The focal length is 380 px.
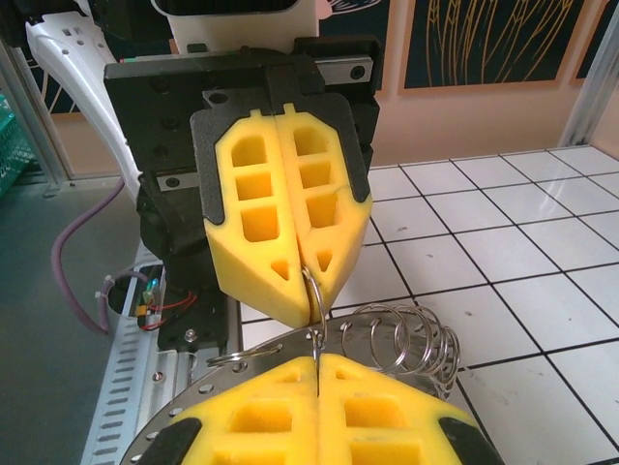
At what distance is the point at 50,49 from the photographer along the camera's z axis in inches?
14.20

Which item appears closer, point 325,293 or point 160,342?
point 325,293

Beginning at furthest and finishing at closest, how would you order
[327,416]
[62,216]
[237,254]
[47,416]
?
[62,216]
[47,416]
[237,254]
[327,416]

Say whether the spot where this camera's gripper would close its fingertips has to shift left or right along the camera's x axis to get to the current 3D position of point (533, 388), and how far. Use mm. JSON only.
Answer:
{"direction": "right", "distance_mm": 207}

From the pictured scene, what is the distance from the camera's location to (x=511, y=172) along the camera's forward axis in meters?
0.668

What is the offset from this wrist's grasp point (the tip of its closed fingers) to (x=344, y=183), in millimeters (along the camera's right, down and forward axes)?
(9, -51, 26)

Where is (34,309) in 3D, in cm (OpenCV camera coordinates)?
(-31.8, 8.4, 43.7)

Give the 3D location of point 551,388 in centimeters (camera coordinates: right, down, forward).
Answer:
(22.6, 14.2, 35.3)

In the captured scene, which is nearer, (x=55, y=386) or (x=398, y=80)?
(x=55, y=386)

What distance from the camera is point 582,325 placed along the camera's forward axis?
0.408 metres

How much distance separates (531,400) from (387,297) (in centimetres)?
16.9

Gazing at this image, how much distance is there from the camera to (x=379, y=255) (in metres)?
0.504

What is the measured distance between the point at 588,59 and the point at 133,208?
2.841ft

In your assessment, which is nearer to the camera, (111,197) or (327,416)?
(327,416)

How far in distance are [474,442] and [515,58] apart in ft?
2.658

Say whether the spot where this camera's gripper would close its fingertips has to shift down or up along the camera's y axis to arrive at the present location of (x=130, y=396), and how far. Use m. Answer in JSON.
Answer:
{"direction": "down", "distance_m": 0.114}

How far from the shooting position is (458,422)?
2.41 inches

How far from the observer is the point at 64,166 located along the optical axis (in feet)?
2.143

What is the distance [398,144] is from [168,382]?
0.585 metres

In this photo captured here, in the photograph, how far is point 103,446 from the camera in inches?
12.51

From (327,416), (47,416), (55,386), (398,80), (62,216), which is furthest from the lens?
(398,80)

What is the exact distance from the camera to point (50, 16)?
0.363 metres

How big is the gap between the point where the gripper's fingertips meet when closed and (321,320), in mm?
19

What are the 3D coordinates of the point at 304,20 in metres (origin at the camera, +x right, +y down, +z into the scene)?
(-0.002, -0.080, 0.141)

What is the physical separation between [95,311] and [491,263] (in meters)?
0.484

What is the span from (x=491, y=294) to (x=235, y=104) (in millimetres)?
415

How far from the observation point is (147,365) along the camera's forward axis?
37.7 centimetres
